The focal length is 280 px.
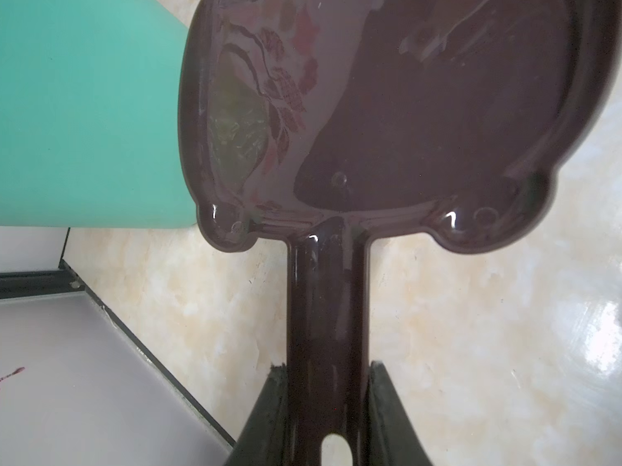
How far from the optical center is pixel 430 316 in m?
0.202

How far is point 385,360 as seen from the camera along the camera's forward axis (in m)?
0.216

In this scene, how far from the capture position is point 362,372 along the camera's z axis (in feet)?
0.272

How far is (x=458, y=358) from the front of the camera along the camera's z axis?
0.628 ft

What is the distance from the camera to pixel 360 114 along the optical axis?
0.094 meters

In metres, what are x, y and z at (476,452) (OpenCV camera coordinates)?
(0.111, 0.137, 0.184)

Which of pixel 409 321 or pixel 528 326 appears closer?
pixel 528 326

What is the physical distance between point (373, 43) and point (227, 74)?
6.1 cm

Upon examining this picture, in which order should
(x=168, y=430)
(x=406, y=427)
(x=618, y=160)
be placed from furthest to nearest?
(x=168, y=430), (x=618, y=160), (x=406, y=427)

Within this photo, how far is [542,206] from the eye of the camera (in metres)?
0.074

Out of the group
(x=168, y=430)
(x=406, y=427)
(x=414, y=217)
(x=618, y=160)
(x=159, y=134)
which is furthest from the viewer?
(x=168, y=430)

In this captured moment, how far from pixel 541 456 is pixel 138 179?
34.0 cm

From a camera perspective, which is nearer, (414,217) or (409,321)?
(414,217)

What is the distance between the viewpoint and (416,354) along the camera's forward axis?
0.673 feet

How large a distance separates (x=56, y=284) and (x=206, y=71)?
1.915ft

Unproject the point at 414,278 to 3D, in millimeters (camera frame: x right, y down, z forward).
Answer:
(80, 32, 209)

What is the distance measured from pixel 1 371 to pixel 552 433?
0.553 m

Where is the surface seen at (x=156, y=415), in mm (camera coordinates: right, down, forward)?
(-196, 217, 369)

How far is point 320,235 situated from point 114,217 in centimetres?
23.4

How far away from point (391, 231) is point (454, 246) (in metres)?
0.019

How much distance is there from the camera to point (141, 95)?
0.207 meters

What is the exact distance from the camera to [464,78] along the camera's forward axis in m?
0.081

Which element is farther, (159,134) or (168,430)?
(168,430)
